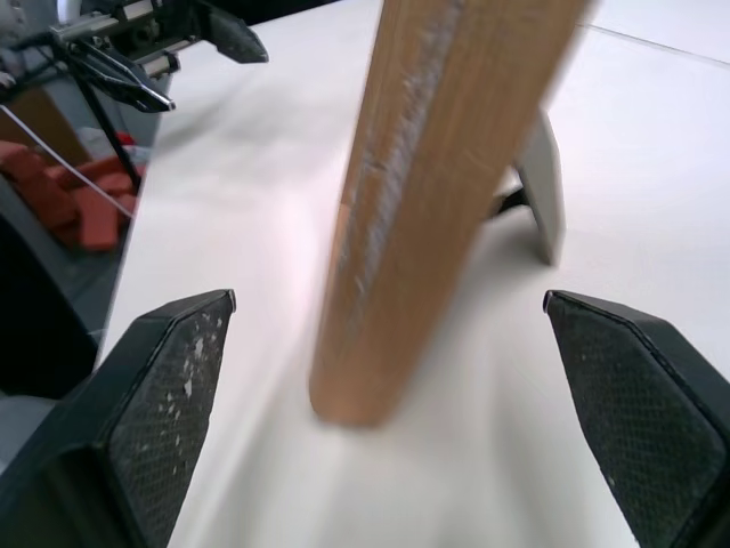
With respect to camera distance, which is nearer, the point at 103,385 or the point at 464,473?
the point at 103,385

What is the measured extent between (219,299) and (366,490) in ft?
0.268

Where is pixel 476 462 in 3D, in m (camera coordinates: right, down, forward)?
(0.035, 0.056, 0.133)

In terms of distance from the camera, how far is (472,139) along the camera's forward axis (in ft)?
0.300

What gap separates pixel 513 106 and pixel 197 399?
0.080m

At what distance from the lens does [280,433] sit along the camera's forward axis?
6.17 inches

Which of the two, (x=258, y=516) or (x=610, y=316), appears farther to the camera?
(x=258, y=516)

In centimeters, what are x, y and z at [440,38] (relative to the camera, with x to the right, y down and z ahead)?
(1.5, -4.4, 8.3)

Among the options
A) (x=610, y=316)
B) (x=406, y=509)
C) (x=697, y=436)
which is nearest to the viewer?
(x=697, y=436)

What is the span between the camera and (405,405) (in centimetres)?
15.2

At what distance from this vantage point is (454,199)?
98 mm

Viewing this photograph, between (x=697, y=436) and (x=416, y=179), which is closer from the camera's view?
(x=697, y=436)

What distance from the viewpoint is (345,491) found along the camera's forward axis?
0.455 ft

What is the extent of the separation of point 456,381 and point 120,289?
184mm

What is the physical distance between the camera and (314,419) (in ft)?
0.516

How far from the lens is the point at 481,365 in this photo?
0.506 feet

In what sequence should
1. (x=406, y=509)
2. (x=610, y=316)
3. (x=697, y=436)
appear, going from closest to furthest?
(x=697, y=436) → (x=610, y=316) → (x=406, y=509)

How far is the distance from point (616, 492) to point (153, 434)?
0.244 ft

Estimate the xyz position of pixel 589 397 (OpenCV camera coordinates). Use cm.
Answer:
(4.3, 2.3, 8.4)

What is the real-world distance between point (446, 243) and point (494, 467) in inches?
2.80

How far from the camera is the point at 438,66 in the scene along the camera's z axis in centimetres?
8.5

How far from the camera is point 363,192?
4.19 inches
